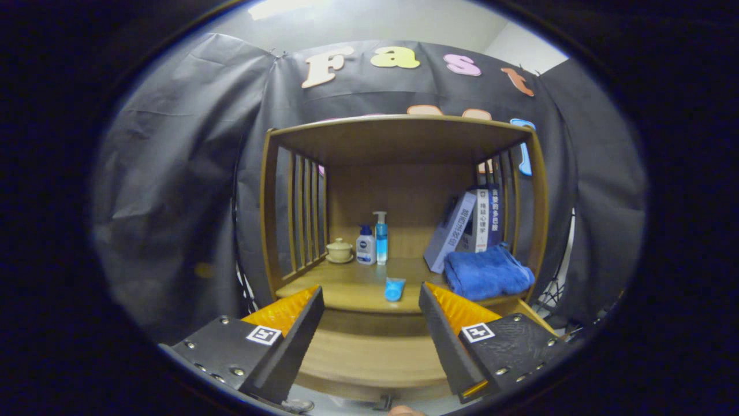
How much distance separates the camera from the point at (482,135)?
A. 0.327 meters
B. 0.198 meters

A

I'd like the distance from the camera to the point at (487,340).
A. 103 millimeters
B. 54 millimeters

B

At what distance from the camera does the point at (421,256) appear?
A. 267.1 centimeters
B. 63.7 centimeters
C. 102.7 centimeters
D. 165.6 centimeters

B

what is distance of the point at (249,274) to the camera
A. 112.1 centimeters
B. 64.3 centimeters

B

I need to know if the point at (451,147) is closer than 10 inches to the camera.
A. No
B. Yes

A

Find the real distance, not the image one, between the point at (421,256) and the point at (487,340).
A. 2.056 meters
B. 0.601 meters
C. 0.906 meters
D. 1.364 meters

B

